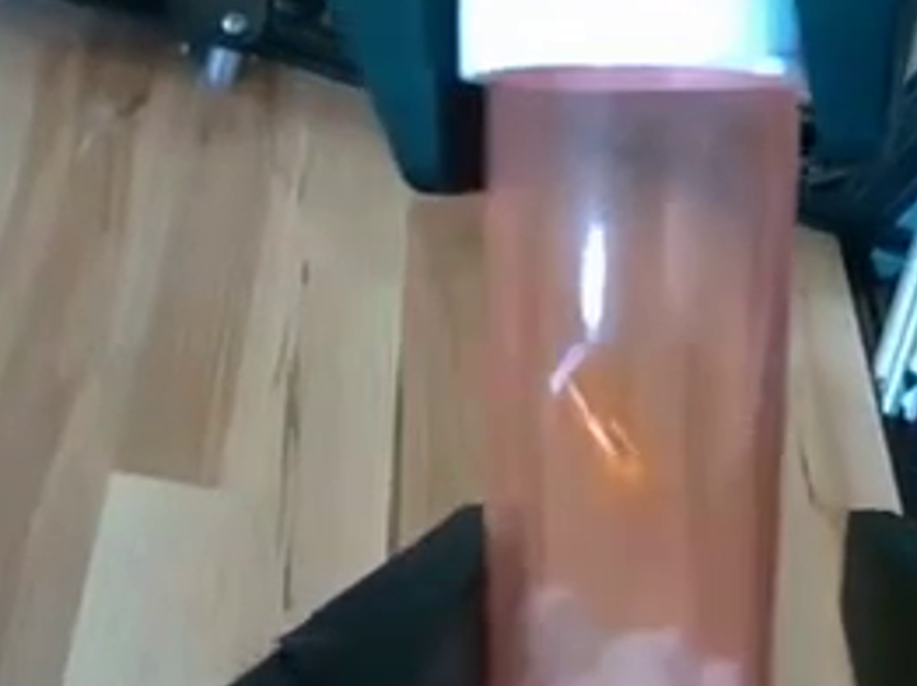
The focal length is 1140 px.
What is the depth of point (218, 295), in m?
0.40
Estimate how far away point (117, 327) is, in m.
0.37
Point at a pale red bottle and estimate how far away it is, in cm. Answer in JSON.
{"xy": [638, 358], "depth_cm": 9.3}
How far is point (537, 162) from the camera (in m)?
0.09
